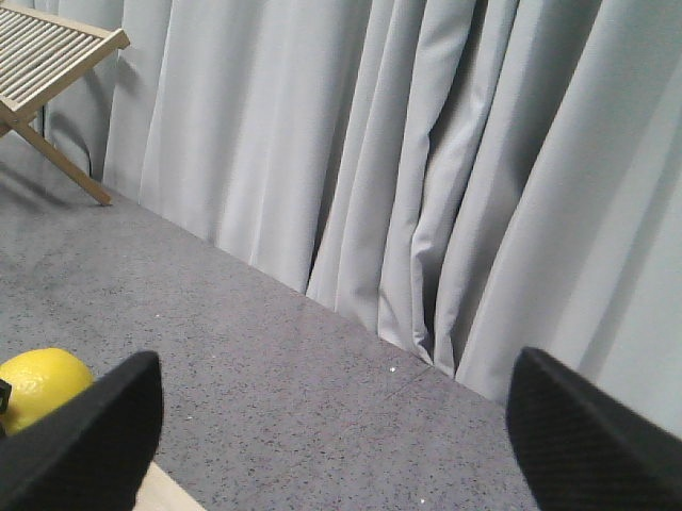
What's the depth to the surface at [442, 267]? Around 0.576m.
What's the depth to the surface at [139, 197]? Around 0.904m.
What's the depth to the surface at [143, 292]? Around 0.625m.
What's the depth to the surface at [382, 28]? Around 0.574m.
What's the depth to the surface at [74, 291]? Around 0.593m.
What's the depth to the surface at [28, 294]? Around 0.567m.
